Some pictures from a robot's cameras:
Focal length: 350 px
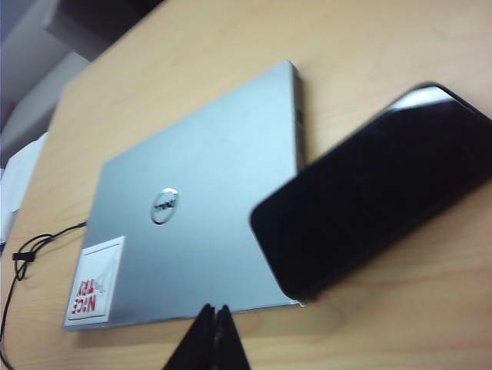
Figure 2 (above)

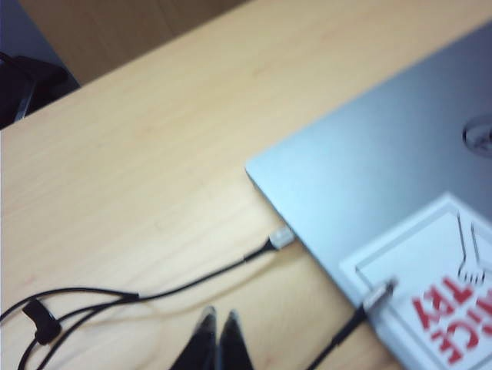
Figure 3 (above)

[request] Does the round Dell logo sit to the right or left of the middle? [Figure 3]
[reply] right
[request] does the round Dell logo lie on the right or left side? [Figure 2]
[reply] left
